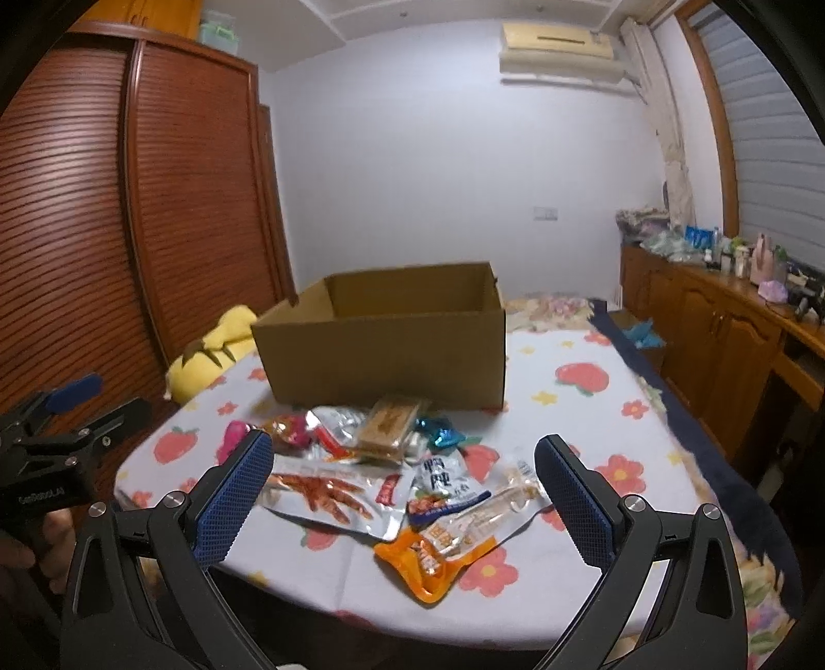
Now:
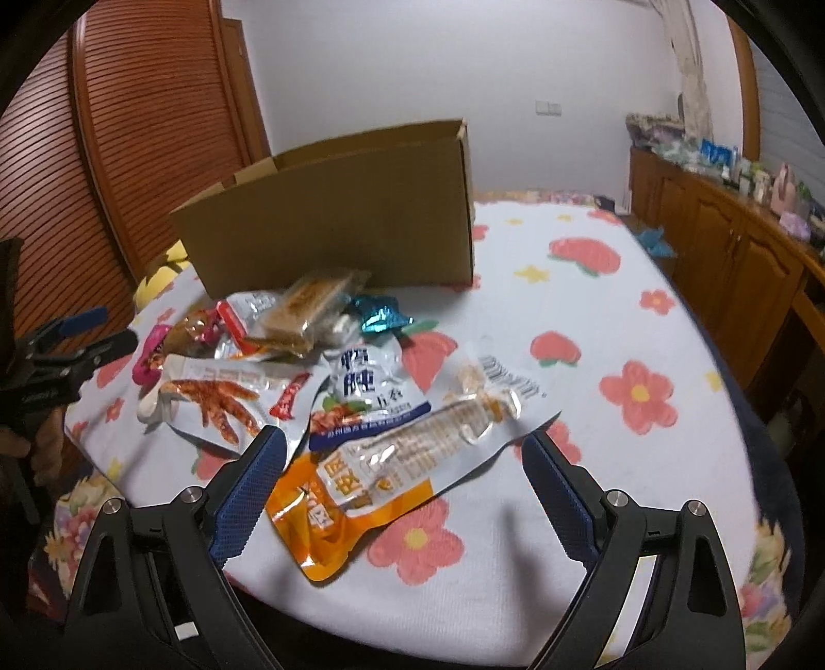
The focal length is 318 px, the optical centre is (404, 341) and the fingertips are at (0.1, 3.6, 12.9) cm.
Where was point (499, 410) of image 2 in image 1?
[533, 492]
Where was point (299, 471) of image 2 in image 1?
[406, 538]
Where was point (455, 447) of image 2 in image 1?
[508, 515]
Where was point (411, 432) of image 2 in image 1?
[481, 508]
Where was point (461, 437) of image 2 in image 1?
[511, 509]
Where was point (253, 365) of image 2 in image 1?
[348, 466]
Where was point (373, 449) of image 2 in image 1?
[460, 520]
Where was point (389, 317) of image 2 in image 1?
[452, 436]
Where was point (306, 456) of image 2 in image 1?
[407, 528]
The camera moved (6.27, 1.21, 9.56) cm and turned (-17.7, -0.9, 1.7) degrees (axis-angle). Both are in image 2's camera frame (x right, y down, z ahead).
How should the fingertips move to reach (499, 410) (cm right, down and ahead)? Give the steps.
In image 1: (533, 492)
Lens distortion: too large to triangulate
Depth by eye ≈ 14.9 cm
Right of the camera ≈ 4.7 cm
Down from the camera ≈ 3.4 cm
Offset = (right, down, depth) − fingertips = (4.7, 3.4, 14.9) − (0.1, 3.6, 12.9) = (4.6, -0.2, 2.0) cm
Is that point where the fingertips would close? no
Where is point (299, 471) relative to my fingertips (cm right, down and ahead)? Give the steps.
In image 1: (406, 538)
Lens distortion: too large to triangulate
Depth by eye ≈ 15.0 cm
Right of the camera ≈ -5.5 cm
Down from the camera ≈ 6.8 cm
Offset = (right, down, depth) − fingertips = (-5.5, 6.8, 15.0) − (0.1, 3.6, 12.9) = (-5.6, 3.2, 2.1) cm
Is that point where the fingertips would close? no
